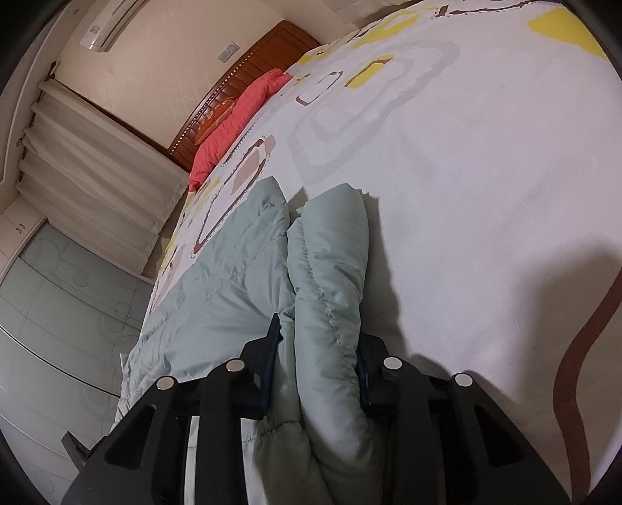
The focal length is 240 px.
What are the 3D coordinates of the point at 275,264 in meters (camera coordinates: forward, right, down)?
(0.146, -0.024, 0.002)

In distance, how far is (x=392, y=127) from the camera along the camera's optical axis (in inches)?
6.41

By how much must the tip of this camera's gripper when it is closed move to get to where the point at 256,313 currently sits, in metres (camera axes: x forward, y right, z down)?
(0.024, -0.040, -0.002)

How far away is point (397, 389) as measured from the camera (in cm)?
6.4

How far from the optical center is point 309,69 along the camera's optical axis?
721 mm

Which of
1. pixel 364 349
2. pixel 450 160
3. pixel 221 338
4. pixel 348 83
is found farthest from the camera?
pixel 348 83

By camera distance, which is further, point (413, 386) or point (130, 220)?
point (130, 220)

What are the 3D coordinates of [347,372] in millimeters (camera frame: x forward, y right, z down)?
(77, 11, 39)

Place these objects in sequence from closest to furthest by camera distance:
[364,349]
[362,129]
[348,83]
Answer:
1. [364,349]
2. [362,129]
3. [348,83]

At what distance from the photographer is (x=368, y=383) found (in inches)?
2.74

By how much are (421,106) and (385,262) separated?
0.444 feet

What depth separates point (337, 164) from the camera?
0.195 meters

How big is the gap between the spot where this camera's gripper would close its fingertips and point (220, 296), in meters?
0.098

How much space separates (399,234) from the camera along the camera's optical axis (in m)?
0.122

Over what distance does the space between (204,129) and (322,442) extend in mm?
1568

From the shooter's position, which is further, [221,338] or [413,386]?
[221,338]

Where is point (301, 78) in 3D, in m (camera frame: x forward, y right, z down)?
(0.699, -0.049, -0.680)

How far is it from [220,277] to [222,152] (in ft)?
3.995

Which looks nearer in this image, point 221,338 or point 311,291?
point 311,291

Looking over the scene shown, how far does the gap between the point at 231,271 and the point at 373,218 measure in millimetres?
122

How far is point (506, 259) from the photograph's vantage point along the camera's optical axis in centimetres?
7.4

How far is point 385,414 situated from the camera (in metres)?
0.064

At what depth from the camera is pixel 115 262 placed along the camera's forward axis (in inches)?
75.05

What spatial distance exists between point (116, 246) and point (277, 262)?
2568 mm

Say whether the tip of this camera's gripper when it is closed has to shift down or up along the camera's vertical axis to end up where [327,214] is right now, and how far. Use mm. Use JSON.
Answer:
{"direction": "up", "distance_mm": 61}

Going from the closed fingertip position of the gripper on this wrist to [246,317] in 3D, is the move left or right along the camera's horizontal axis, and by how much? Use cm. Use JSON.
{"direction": "left", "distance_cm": 4.8}

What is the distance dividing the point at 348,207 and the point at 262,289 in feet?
0.250
